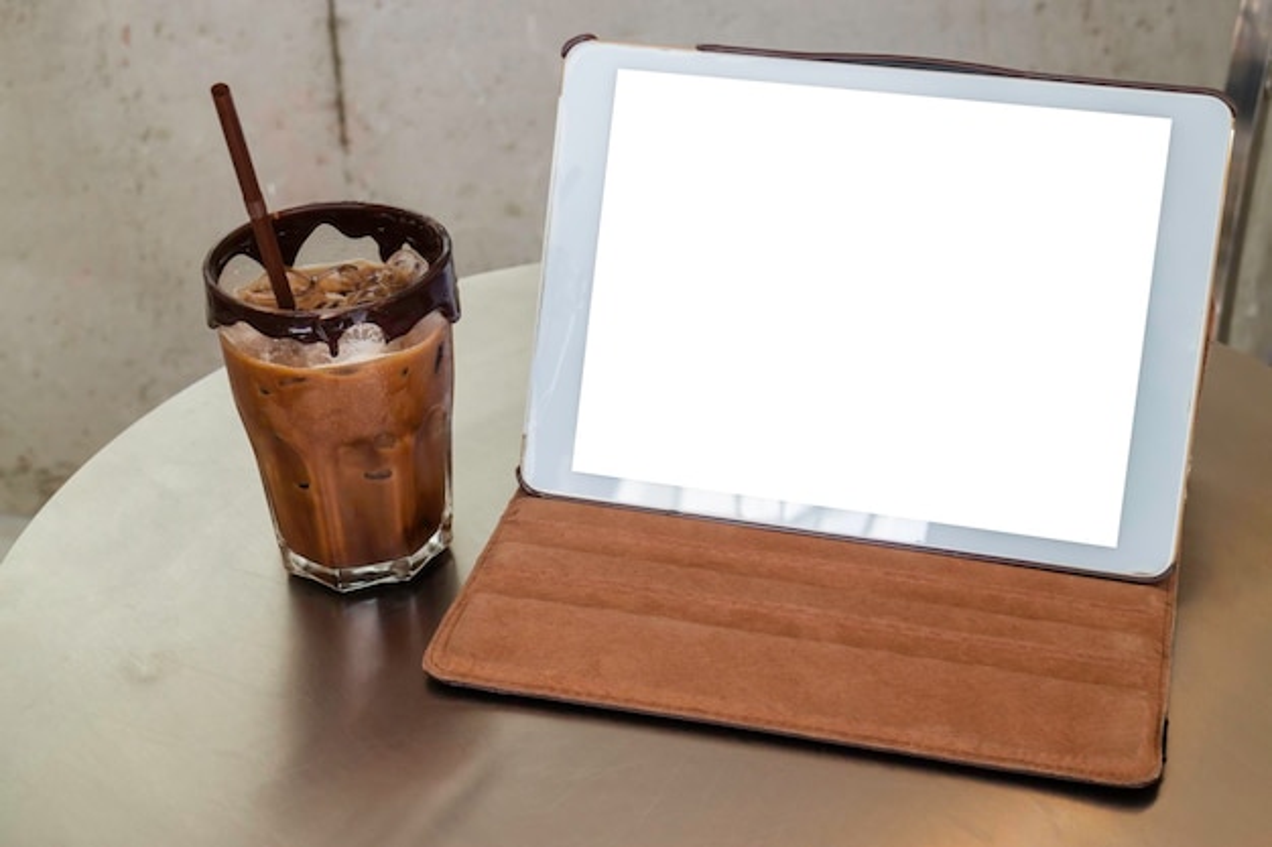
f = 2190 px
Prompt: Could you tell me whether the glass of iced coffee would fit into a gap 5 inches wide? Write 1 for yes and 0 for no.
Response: 1

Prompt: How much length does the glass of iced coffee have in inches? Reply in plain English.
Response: The maximum extent of the glass of iced coffee is roughly 5.5 inches.

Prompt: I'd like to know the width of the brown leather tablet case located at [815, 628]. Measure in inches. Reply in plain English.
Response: The width across the brown leather tablet case located at [815, 628] works out to 9.5 inches.

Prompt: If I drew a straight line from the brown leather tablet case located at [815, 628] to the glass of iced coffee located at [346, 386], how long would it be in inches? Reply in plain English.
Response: The distance separating the brown leather tablet case located at [815, 628] and the glass of iced coffee located at [346, 386] is roughly 7.2 inches.

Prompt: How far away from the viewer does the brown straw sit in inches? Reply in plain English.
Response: Relative to the camera, the brown straw sits at a depth of 30.3 inches.

